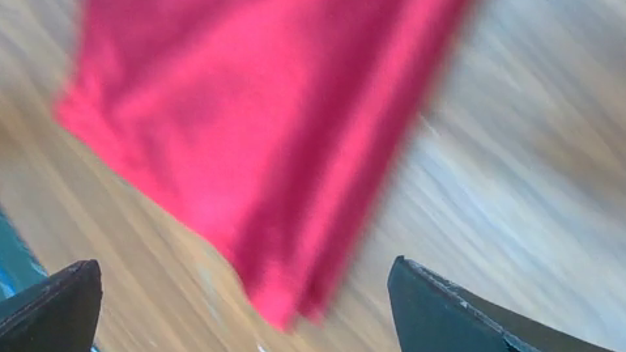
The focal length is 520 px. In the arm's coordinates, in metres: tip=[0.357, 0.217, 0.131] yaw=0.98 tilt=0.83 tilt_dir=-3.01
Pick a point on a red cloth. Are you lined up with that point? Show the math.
Red cloth: at (268, 26)
Going straight down, the gripper lands at: (396, 186)
Gap right in the picture ≈ -0.073 m
Gap up in the picture ≈ 0.073 m
Picture right, in the arm's axes = (cos(yaw), sin(yaw)) = (cos(0.98), sin(0.98)) = (0.557, 0.830)
Picture up, in the arm's axes = (-sin(yaw), cos(yaw)) = (-0.830, 0.557)
Move = gap right * picture right + gap up * picture up = -0.073 * (0.557, 0.830) + 0.073 * (-0.830, 0.557) = (-0.101, -0.020) m
New position = tip + move = (0.357, 0.217) + (-0.101, -0.020) = (0.256, 0.197) m
Distance to move = sqrt((-0.101)^2 + (-0.020)^2) = 0.103 m
Lined up (within 0.02 m)? 0.103 >= 0.02, so no
